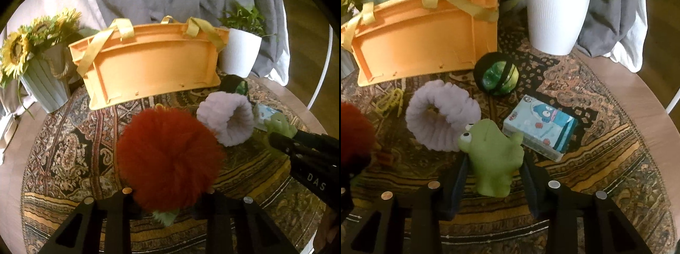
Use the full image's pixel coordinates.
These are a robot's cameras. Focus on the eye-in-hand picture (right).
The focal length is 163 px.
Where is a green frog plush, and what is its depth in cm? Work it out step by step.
Position in the image: (494, 154)
Endpoints: (458, 145), (516, 170)
Size in pixels = sqrt((516 - 458)^2 + (170 - 145)^2) = 63 px
Physical size ≈ 4.2 cm
Distance = focal length * physical size / size in pixels = 163 * 4.2 / 63 = 10.9 cm
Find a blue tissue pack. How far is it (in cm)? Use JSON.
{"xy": [539, 128], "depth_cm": 16.2}
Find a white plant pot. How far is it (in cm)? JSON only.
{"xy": [555, 20], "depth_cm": 26.7}
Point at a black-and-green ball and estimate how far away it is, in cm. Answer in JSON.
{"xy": [498, 74], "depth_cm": 19.7}
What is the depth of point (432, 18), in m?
0.198
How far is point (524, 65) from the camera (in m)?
0.294
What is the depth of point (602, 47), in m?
0.320
